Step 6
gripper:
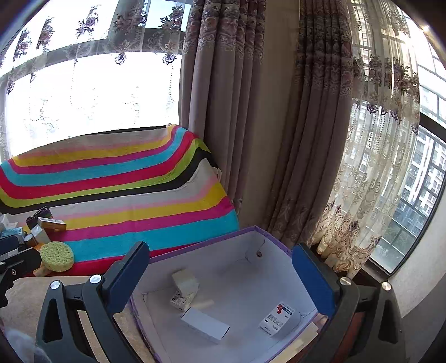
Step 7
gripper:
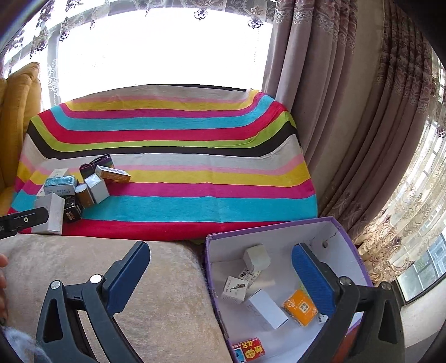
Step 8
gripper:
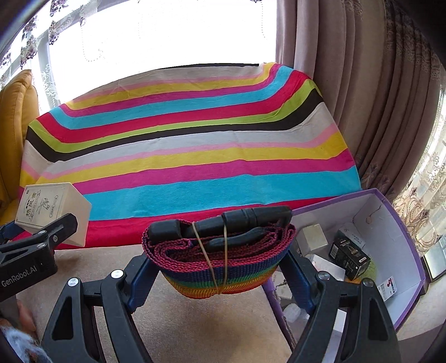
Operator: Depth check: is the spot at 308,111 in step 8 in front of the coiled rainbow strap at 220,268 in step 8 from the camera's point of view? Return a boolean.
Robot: False
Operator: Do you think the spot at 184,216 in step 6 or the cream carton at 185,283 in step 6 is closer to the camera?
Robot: The cream carton at 185,283 in step 6.
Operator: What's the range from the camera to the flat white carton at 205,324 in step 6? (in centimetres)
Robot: Approx. 23.8cm.
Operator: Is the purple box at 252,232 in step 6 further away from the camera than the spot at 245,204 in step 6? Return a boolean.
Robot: False
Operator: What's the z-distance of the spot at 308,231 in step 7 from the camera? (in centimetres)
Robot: Approx. 35.5cm.
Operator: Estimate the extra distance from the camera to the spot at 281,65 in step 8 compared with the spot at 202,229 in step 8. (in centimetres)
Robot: Approx. 34.1cm.
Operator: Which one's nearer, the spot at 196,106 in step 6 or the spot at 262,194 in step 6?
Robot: The spot at 196,106 in step 6.
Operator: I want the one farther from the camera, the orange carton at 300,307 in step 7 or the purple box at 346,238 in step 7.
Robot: The purple box.
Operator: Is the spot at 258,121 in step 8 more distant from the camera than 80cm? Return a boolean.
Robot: False
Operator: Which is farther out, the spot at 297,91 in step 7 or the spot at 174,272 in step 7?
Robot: The spot at 297,91 in step 7.
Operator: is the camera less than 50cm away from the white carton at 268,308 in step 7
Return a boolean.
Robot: True
